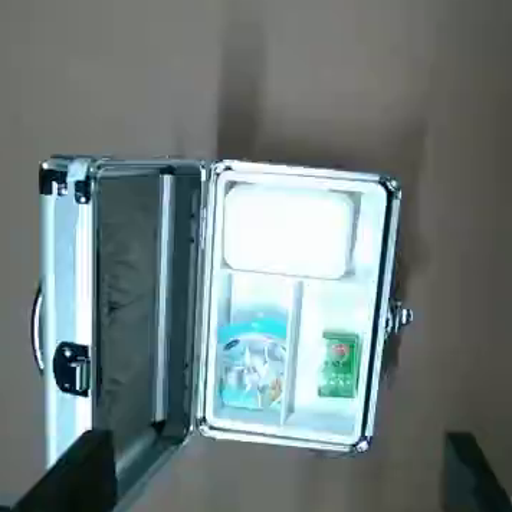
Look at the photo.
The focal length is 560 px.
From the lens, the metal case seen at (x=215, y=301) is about fifty centimetres away.
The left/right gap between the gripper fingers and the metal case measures eight centimetres to the left.
